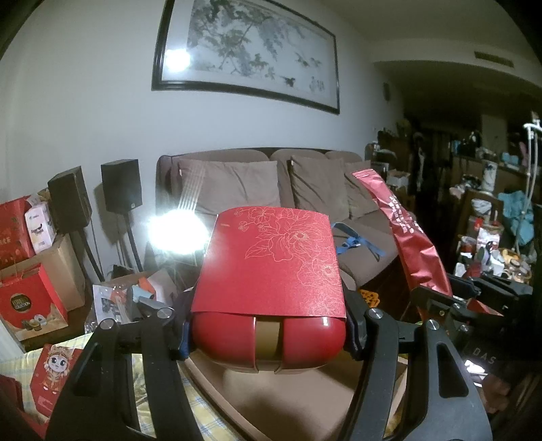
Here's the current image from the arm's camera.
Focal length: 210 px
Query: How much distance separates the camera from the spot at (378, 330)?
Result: Around 6.2 centimeters
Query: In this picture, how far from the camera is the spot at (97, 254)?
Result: Around 83.0 centimeters
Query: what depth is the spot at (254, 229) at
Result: Around 9.3 centimeters
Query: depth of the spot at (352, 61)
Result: Around 175.5 centimeters
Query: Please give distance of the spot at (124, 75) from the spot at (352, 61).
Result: Around 226.7 centimeters
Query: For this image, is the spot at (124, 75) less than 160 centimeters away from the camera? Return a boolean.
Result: True
